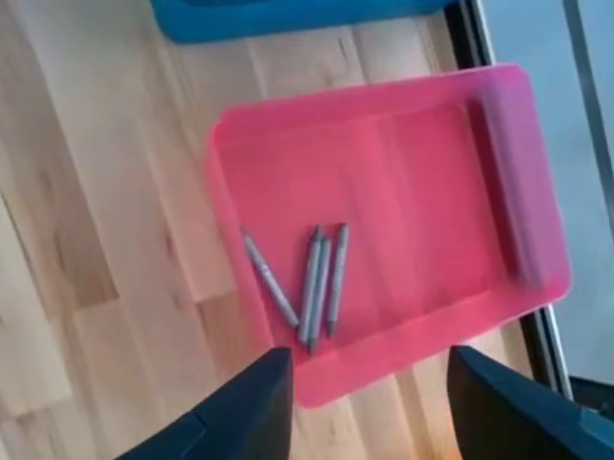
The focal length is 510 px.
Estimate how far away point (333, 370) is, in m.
0.38
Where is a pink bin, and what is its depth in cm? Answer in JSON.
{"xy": [398, 171], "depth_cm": 41.4}
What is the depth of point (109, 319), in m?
0.32
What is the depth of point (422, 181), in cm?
42.4
